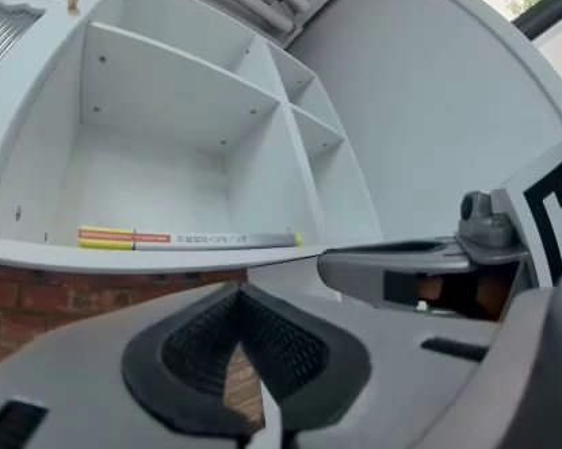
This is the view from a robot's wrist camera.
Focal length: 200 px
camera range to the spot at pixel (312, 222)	35.0 cm
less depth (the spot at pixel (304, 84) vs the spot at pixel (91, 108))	The spot at pixel (91, 108)
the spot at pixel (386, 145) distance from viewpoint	86.8 cm
